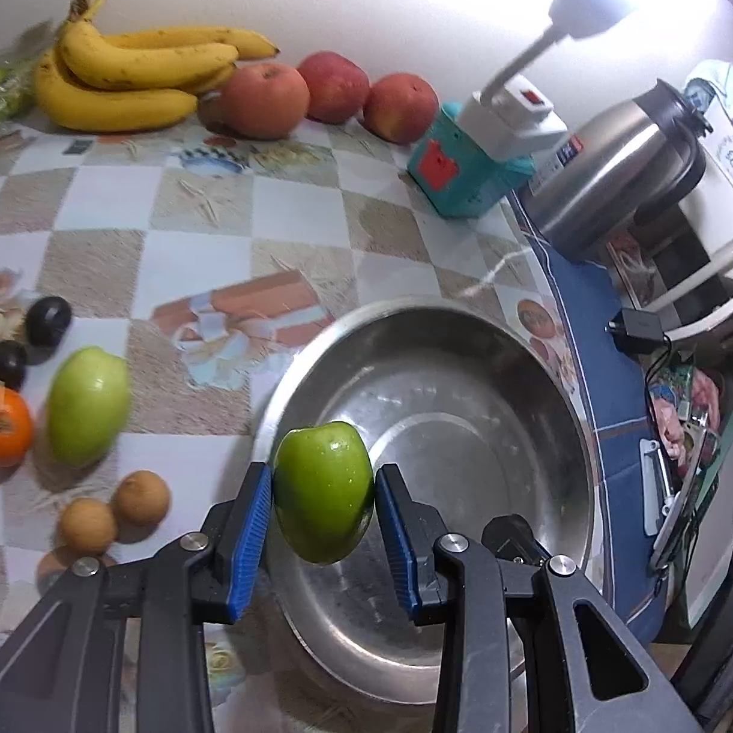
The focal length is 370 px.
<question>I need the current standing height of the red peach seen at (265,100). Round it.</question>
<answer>6 cm.</answer>
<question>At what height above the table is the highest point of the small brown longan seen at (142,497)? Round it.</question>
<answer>2 cm.</answer>
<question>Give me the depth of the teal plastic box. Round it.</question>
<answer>25 cm.</answer>
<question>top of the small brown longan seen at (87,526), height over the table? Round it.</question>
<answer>2 cm.</answer>
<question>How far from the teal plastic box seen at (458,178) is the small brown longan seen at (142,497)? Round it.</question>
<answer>30 cm.</answer>
